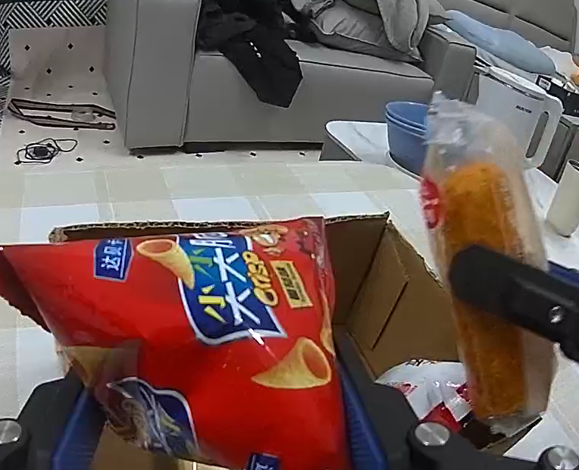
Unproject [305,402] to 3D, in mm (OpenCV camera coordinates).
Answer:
(4, 34, 91)

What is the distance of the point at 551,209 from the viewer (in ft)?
3.17

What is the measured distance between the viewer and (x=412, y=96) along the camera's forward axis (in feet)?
7.30

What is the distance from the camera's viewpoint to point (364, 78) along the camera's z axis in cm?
202.8

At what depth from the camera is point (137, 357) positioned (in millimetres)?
85

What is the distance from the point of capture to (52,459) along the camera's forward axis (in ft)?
0.23

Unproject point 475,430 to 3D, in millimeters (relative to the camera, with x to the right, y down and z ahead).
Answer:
(95, 95, 203)

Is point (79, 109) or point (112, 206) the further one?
point (79, 109)

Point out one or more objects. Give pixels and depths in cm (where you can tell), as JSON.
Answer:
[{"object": "red chip bag", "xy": [203, 330], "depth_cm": 8.7}, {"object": "box", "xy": [392, 292], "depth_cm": 32.6}, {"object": "red-and-white packet", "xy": [423, 399]}]

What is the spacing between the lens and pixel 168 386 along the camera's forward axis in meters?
0.09

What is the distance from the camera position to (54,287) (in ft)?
0.28

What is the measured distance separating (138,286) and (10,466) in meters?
0.04

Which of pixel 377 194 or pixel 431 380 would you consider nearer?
pixel 431 380

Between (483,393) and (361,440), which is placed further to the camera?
(483,393)

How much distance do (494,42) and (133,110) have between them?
7.371 feet

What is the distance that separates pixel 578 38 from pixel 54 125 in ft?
15.12

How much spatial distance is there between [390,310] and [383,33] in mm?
2274

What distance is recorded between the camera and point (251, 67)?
170.0 cm
